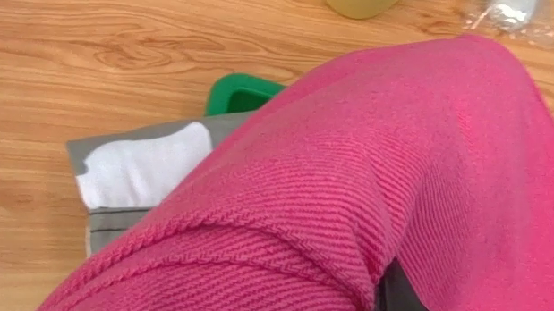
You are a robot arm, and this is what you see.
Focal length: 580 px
farther from camera: the spot at [223, 69] than the spot at [416, 71]? True or false? -> true
The spot at [58, 197] and the spot at [233, 14]: which is further from the camera? -> spot at [233, 14]
depth from camera for the spot at [8, 29]
(in cm) -> 38.0
